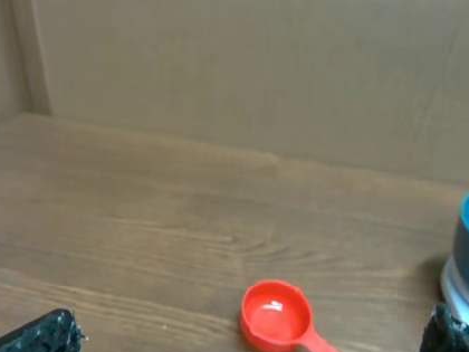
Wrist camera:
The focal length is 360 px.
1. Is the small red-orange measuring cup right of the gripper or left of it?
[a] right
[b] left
a
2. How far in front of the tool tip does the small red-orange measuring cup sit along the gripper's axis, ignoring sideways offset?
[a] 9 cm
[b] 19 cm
b
